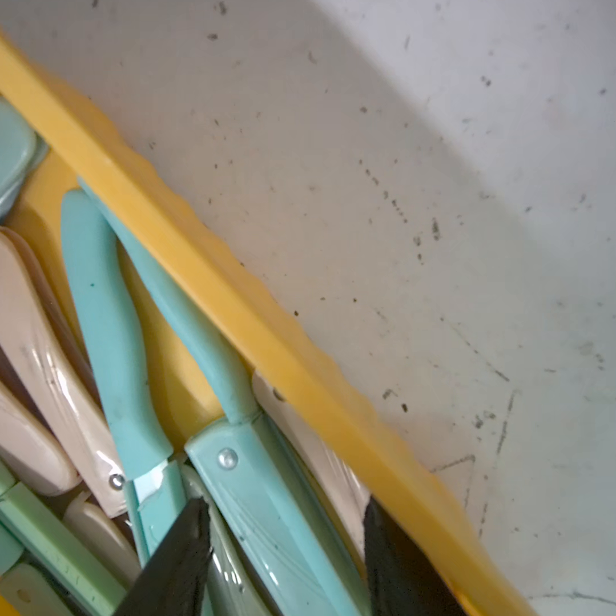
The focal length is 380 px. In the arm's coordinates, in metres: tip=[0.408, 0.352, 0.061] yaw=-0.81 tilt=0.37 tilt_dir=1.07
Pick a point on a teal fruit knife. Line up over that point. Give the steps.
Teal fruit knife: pixel (242, 470)
Going straight down, the gripper lands at: (293, 465)
Gap right in the picture ~ -0.017 m
Gap up in the picture ~ -0.003 m
Picture right, in the arm's axes = (cos(yaw), sin(yaw)) = (cos(-0.81), sin(-0.81)) = (0.689, -0.724)
Picture up, in the arm's axes = (-sin(yaw), cos(yaw)) = (0.724, 0.689)
Move = gap right * picture right + gap up * picture up = -0.017 * (0.689, -0.724) + (-0.003) * (0.724, 0.689) = (-0.014, 0.010) m
New position = tip + move = (0.408, 0.352) + (-0.014, 0.010) = (0.394, 0.362) m
Length of the move = sqrt((-0.014)**2 + 0.010**2) = 0.017 m
Lined up before moving (within 0.02 m)? 0.017 < 0.02, so yes
